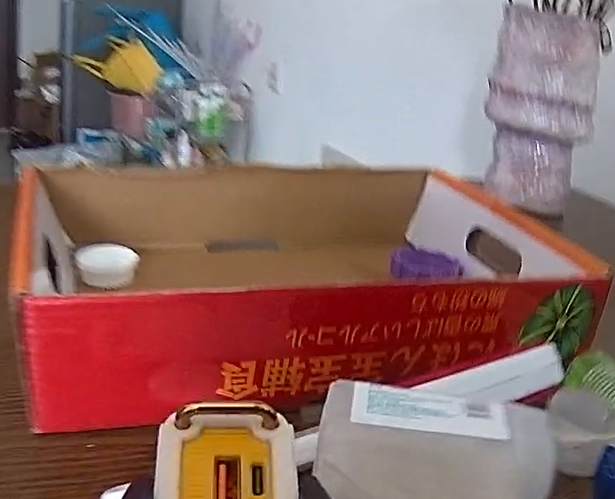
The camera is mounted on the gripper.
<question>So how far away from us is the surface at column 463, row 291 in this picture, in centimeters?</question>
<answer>The camera sees the surface at column 463, row 291 at a depth of 31.8 centimeters.</answer>
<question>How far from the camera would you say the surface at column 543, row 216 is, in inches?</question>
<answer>The range from the camera to the surface at column 543, row 216 is 28.7 inches.</answer>
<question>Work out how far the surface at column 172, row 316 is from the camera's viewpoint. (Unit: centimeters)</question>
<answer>The z-distance from the camera to the surface at column 172, row 316 is 27.0 centimeters.</answer>
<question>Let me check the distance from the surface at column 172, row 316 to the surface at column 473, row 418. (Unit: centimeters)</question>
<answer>The distance separating the surface at column 172, row 316 and the surface at column 473, row 418 is roughly 12.9 centimeters.</answer>
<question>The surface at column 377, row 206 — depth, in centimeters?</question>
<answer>The surface at column 377, row 206 has a depth from the camera of 53.9 centimeters.</answer>
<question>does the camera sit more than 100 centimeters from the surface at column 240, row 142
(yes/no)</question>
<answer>yes</answer>
